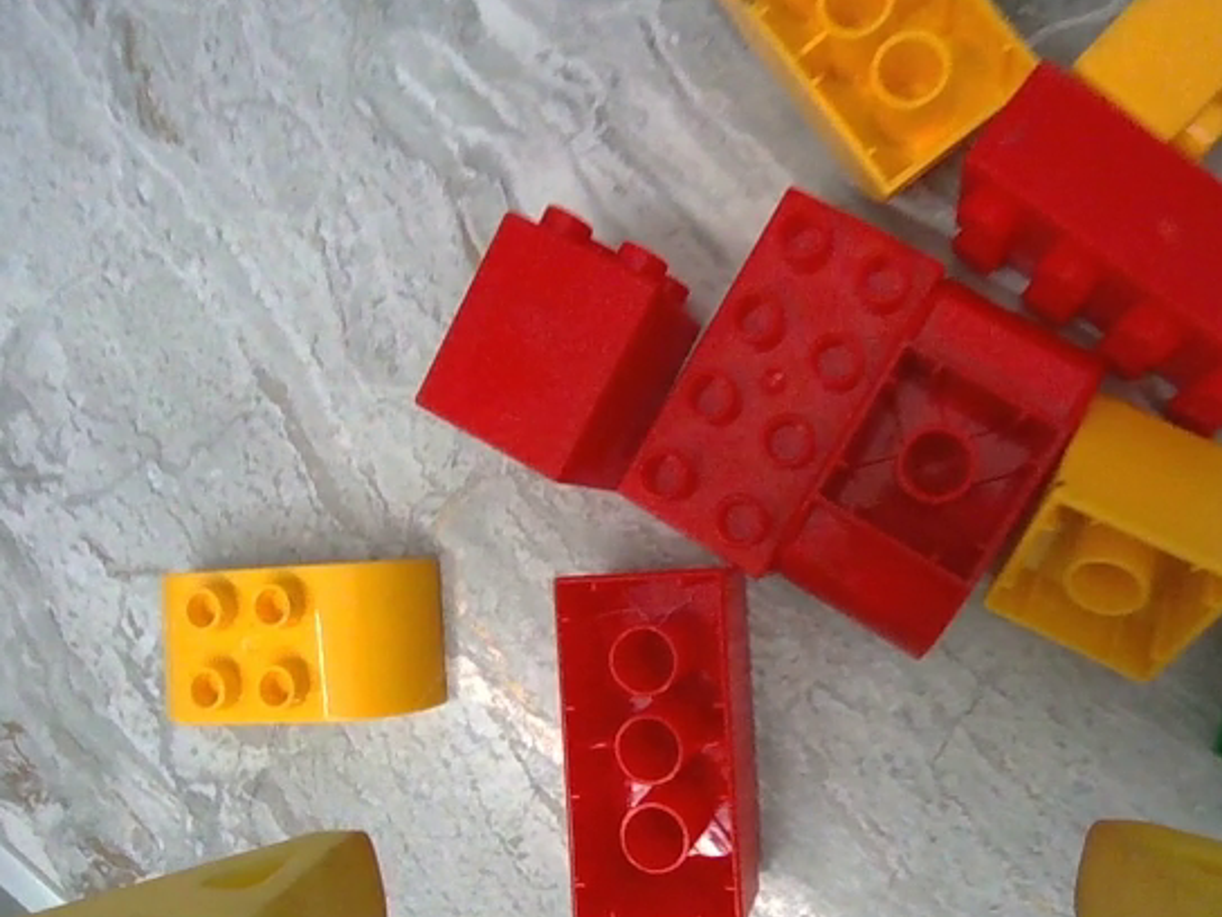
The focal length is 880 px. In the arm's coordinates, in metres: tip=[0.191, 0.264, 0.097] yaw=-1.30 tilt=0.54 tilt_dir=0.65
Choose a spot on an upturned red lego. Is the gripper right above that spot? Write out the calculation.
Upturned red lego: pixel (657, 745)
Going straight down, the gripper lands at: (818, 739)
Offset right in the picture ≈ -0.028 m
Offset up in the picture ≈ 0.001 m
Picture right, in the arm's axes = (cos(yaw), sin(yaw)) = (cos(-1.30), sin(-1.30)) = (0.267, -0.964)
Picture up, in the arm's axes = (-sin(yaw), cos(yaw)) = (0.964, 0.267)
Move = offset right · picture right + offset up · picture up = -0.028 · (0.267, -0.964) + 0.001 · (0.964, 0.267) = (-0.007, 0.027) m
Target = tip + move = (0.191, 0.264) + (-0.007, 0.027) = (0.184, 0.291) m
Length of the move = √((-0.007)² + 0.027²) = 0.028 m
Lined up (within 0.02 m)? 0.028 ≥ 0.02, so no
